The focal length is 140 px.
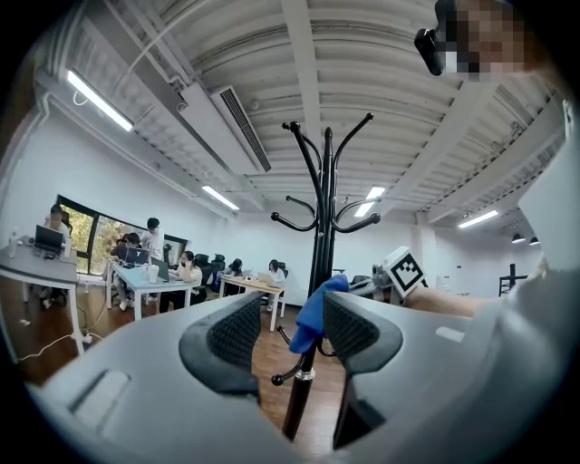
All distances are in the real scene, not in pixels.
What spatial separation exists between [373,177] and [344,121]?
1.31 m

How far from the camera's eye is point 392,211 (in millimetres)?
3311

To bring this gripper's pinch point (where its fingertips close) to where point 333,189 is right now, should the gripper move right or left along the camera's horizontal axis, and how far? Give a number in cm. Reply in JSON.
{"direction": "right", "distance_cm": 10.2}

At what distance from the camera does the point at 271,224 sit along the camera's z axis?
3875mm

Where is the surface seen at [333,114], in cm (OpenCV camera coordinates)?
(50.2, -136.1, 132.0)

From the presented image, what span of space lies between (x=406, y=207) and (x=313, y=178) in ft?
13.82

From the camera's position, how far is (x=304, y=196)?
343.0cm

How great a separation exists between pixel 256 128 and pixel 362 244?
3334 millimetres

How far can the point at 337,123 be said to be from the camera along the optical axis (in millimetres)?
1428

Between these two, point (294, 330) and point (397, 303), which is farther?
point (294, 330)

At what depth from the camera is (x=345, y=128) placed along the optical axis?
1466 mm

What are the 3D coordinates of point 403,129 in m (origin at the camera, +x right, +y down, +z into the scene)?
(1.429, -1.263, 1.209)

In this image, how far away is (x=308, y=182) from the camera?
112.02 inches

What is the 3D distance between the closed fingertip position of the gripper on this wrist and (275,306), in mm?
2329

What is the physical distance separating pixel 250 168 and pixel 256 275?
2.07 metres

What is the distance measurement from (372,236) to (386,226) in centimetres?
54.2

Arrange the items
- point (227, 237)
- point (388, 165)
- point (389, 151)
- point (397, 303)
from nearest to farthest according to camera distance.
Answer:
point (397, 303) < point (389, 151) < point (388, 165) < point (227, 237)

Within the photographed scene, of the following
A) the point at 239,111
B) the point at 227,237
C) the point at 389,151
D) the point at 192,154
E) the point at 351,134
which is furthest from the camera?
the point at 227,237

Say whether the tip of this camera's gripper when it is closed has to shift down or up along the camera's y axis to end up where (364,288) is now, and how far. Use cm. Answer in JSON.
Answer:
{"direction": "down", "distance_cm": 6.9}

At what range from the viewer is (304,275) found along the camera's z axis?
331.2 cm

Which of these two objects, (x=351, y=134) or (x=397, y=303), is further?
(x=351, y=134)

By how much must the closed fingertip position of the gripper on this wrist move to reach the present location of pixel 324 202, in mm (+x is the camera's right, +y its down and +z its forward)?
(77, -119, 224)

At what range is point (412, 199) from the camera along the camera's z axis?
2.60 m

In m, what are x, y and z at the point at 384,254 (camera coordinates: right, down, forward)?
(2.391, 0.655, 3.074)

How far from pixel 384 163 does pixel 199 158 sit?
3454 millimetres

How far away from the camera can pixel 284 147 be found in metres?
1.98

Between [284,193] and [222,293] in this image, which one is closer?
[222,293]
